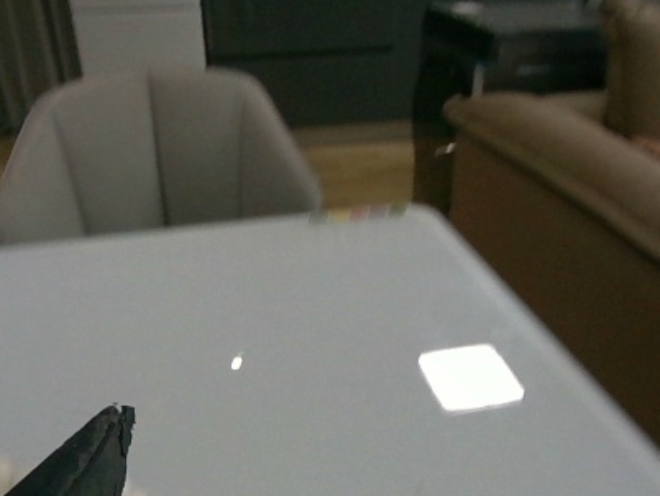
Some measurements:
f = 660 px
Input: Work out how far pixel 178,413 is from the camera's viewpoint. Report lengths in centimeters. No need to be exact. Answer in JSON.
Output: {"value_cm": 55}
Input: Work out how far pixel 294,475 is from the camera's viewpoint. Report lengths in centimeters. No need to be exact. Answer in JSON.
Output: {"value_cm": 49}
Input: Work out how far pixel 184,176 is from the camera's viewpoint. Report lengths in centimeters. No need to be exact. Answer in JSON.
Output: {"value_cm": 100}
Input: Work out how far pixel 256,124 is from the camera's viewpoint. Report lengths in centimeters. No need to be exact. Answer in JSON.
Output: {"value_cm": 99}
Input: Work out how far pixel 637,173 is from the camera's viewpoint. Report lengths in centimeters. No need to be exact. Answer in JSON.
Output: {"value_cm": 123}
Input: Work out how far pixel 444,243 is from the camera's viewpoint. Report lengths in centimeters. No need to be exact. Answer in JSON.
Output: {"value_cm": 84}
